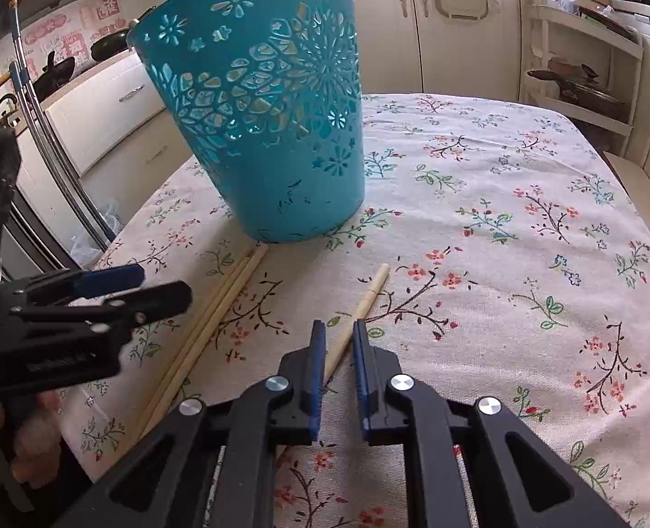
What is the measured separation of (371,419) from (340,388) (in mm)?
47

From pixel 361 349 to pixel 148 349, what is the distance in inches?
5.33

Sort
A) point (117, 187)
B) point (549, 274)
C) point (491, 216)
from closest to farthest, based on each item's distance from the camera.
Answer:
point (549, 274), point (491, 216), point (117, 187)

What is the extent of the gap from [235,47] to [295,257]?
0.12 m

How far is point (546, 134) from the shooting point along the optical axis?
0.21m

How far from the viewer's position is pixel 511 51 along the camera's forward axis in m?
0.57

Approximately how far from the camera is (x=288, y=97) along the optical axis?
110 millimetres

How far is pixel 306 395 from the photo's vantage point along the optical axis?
7.7 centimetres

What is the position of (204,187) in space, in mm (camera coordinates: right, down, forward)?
(-124, -78, 262)

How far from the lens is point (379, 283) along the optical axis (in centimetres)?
14.6

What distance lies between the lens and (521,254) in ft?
0.44

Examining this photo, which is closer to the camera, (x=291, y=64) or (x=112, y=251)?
(x=291, y=64)

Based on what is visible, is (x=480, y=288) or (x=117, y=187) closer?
(x=480, y=288)

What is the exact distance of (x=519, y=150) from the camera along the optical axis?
19.8 centimetres

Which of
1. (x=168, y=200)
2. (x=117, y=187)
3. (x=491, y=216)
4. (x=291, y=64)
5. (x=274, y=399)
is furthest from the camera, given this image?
(x=117, y=187)

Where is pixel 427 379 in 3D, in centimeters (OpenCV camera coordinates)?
(4.3, 4.9, 10.6)

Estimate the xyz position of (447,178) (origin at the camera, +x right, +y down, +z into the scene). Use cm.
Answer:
(9.2, -6.5, 19.1)

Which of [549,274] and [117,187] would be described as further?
[117,187]

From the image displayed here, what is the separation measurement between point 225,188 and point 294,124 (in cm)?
6.1

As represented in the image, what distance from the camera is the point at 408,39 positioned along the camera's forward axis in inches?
28.14

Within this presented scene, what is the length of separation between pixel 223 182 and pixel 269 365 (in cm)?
10.3

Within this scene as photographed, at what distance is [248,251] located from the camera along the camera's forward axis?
7.35 inches

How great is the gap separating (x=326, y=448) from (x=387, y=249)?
0.11 metres
